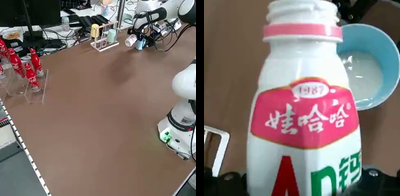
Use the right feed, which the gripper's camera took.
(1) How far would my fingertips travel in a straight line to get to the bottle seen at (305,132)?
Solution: around 8.1 cm
